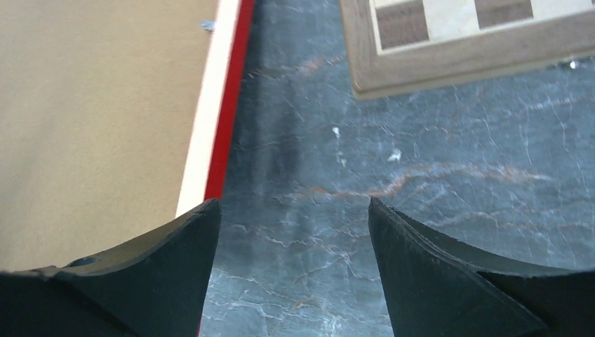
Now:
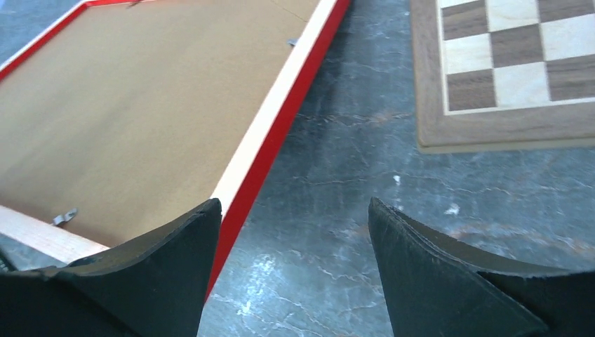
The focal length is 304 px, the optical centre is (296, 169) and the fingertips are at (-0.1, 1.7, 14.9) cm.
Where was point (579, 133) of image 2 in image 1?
[507, 61]
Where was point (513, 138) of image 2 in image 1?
[447, 73]
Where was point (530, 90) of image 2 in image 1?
[459, 19]
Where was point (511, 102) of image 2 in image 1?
[443, 33]
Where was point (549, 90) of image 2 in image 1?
[477, 17]
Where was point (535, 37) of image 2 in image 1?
out of view
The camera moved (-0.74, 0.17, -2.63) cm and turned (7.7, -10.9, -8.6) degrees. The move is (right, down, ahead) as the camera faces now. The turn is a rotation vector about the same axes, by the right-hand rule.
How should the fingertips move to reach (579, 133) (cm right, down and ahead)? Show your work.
Same point in image 1: (507, 61)
Lens distortion: small
Without the rotation = (507, 61) rotated by (-7.7, 10.9, 8.6) degrees = (611, 132)
Parallax in x = 611 - 579 = 32 px
Pixels from centre = 611 - 296 = 315 px
Depth = (focal length × move right - pixels from centre × move ahead) / parallax = (304 × (-0.74) - 315 × (-2.63)) / 32 = (-224.96 - (-828.45)) / 32 = 603.49 / 32 = 18.9 cm
Right of the camera ≈ 17.8 cm
Down from the camera ≈ -2.3 cm
From the fingertips = (right, down, depth) - fingertips = (17.8, -2.3, 18.9) - (-0.1, 1.7, 14.9) = (17.9, -4.0, 4.0) cm
Between the fingers? no
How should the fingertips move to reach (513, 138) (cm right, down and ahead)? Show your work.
Same point in image 1: (447, 73)
Lens distortion: small
Without the rotation = (447, 73) rotated by (-7.7, 10.9, 8.6) degrees = (533, 137)
Parallax in x = 533 - 513 = 20 px
Pixels from centre = 533 - 296 = 237 px
Depth = (focal length × move right - pixels from centre × move ahead) / parallax = (304 × (-0.74) - 237 × (-2.63)) / 20 = (-224.96 - (-623.31)) / 20 = 398.35 / 20 = 19.9 cm
Right of the camera ≈ 14.4 cm
Down from the camera ≈ -2.1 cm
From the fingertips = (right, down, depth) - fingertips = (14.4, -2.1, 19.9) - (-0.1, 1.7, 14.9) = (14.5, -3.8, 5.0) cm
Between the fingers? no
